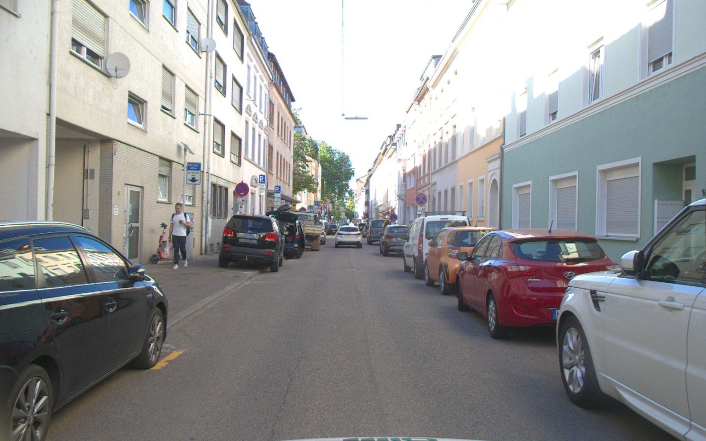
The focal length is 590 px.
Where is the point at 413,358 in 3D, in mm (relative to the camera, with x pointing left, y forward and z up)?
(-630, 6811, -1545)

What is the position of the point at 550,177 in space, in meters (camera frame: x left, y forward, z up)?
(-5.73, 17.74, 1.13)

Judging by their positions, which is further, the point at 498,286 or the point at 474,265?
the point at 474,265

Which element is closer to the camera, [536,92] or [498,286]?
[498,286]

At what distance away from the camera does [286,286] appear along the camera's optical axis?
14.4 metres

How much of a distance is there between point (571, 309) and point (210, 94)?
22.0 metres

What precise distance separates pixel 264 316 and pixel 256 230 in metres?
8.70

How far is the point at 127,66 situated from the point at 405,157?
146 ft

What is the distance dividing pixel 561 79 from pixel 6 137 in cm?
1404

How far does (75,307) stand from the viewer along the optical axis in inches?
164

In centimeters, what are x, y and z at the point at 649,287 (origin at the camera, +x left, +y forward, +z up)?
(-206, 421, -48)

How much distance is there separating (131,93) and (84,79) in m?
3.19

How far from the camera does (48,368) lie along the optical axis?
12.4 feet

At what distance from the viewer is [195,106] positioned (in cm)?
2322

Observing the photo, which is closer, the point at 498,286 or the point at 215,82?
the point at 498,286

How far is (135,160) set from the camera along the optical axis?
16.6 metres

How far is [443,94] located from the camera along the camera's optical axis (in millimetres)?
38128

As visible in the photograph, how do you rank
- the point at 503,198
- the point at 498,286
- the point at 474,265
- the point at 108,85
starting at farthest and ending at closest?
the point at 503,198
the point at 108,85
the point at 474,265
the point at 498,286

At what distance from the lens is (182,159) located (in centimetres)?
2123

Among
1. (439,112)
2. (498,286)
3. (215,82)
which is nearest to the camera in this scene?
(498,286)

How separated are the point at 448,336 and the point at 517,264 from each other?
1.38 m

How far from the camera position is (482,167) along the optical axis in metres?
26.5

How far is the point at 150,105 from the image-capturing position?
17.7 meters
